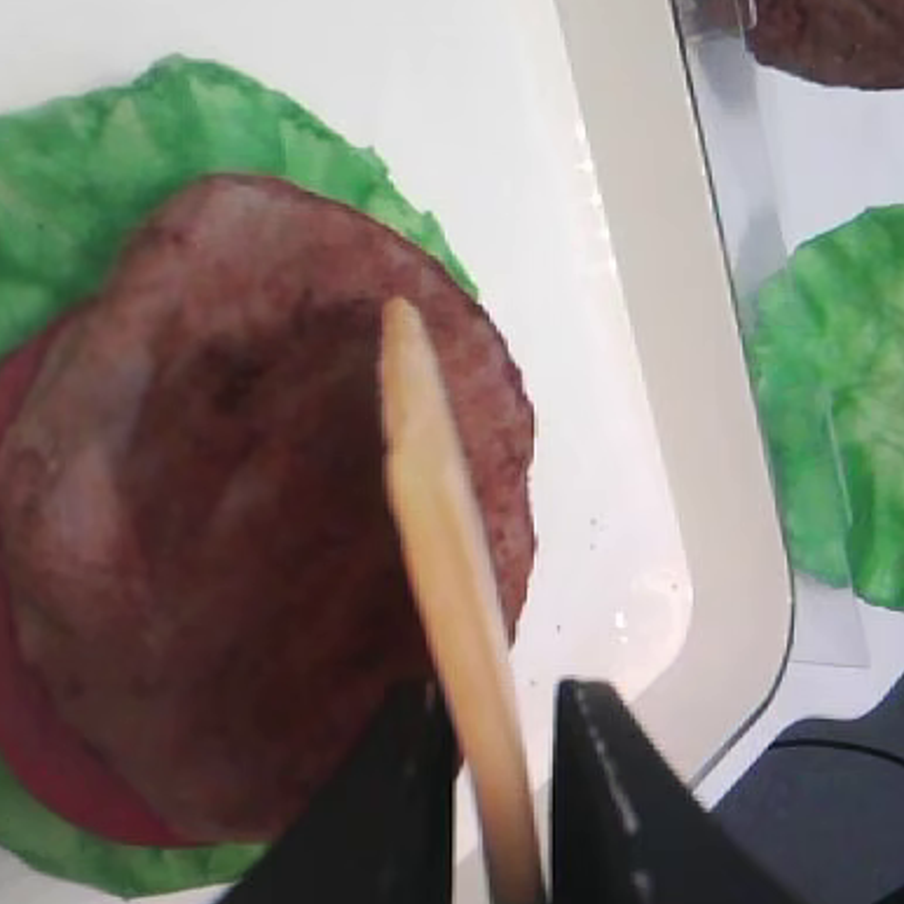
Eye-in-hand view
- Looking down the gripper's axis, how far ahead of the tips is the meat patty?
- 0.027 m.
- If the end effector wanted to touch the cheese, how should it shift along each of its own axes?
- Left: 0.005 m / up: 0.017 m / back: 0.009 m.
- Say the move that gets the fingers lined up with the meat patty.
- Left: 0.032 m / up: 0.003 m.
